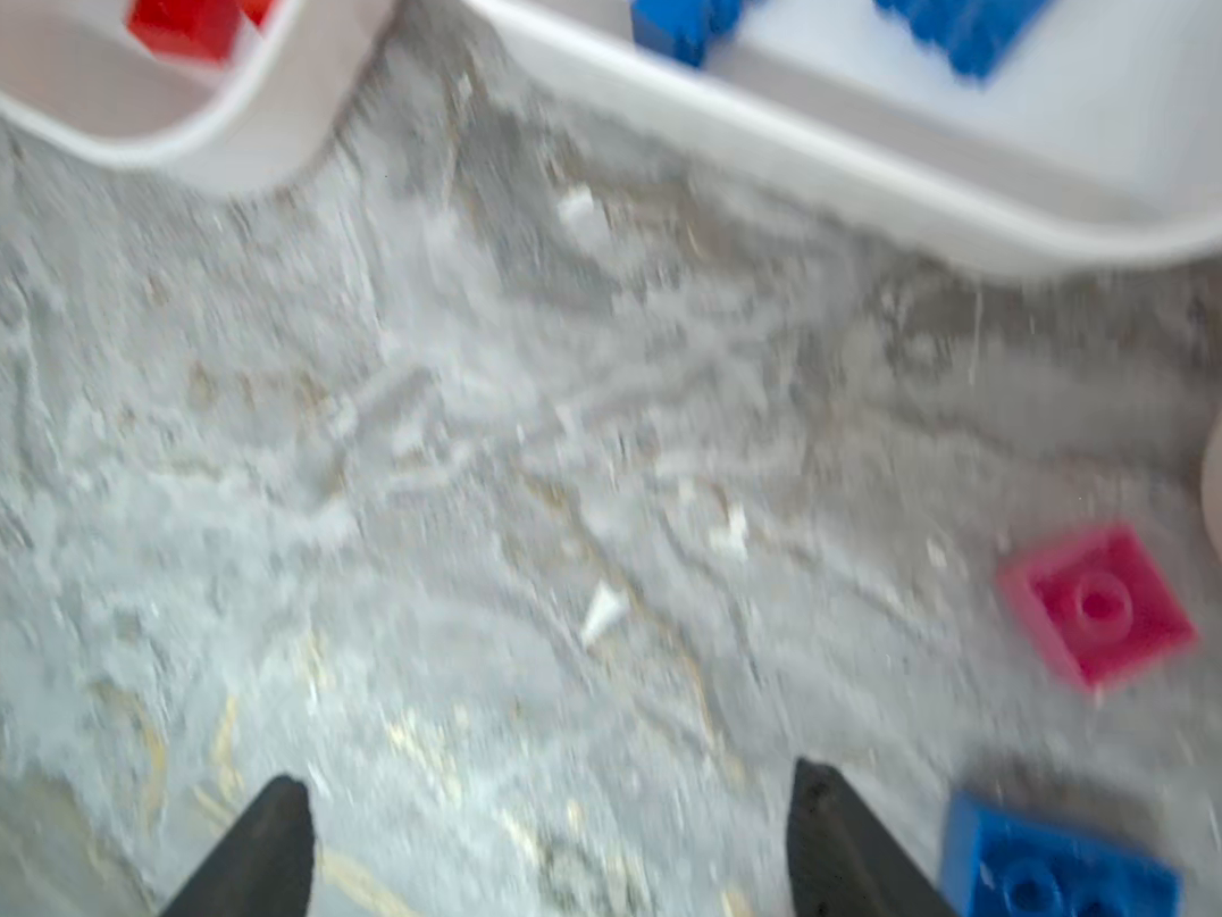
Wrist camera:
Input: If the pink square brick at [1085, 589] were knocked straight sideways toward the closer of the photo's left and right edges, which edge would it head for, left or right?
Output: right
Input: Facing the same way as the lens, would the pink square brick at [1085, 589] be off to your right or left?
Output: right
